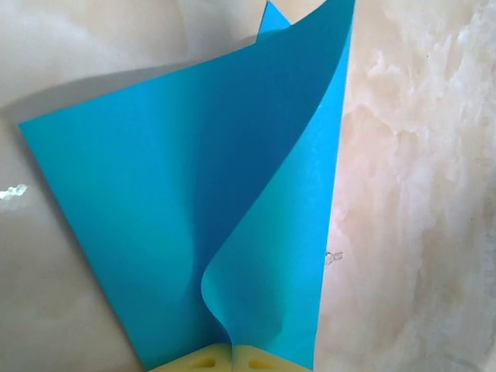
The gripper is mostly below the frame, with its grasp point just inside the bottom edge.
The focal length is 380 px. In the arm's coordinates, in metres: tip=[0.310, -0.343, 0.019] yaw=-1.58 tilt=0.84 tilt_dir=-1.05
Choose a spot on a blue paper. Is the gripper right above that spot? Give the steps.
Blue paper: pixel (179, 205)
Going straight down, the gripper lands at: (221, 358)
Error right in the image: about -0.017 m
Error up in the image: about 0.039 m
Image right, in the arm's axes = (cos(yaw), sin(yaw)) = (cos(-1.58), sin(-1.58)) = (-0.009, -1.000)
Image up, in the arm's axes = (-sin(yaw), cos(yaw)) = (1.000, -0.009)
Move = error right * image right + error up * image up = -0.017 * (-0.009, -1.000) + 0.039 * (1.000, -0.009) = (0.039, 0.017) m
Goal = tip + move = (0.310, -0.343) + (0.039, 0.017) = (0.349, -0.326) m
Length of the move = sqrt(0.039^2 + 0.017^2) = 0.043 m
Lined up (within 0.02 m)? 0.043 >= 0.02, so no
